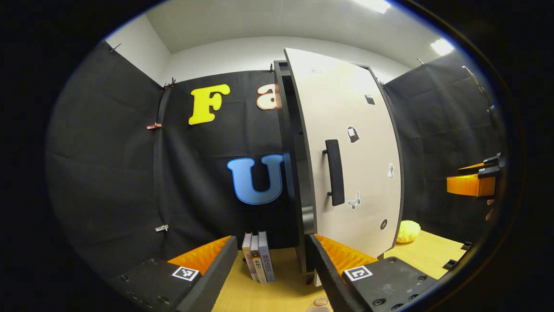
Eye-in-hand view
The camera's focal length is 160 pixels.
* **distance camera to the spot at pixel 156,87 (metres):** 0.758
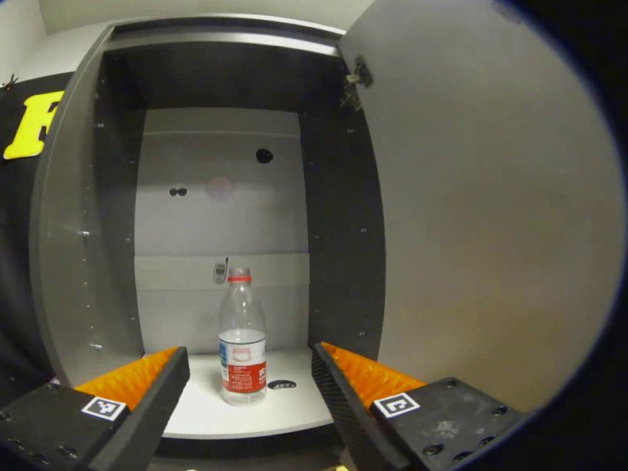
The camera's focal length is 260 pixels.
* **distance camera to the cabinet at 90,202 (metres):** 0.214
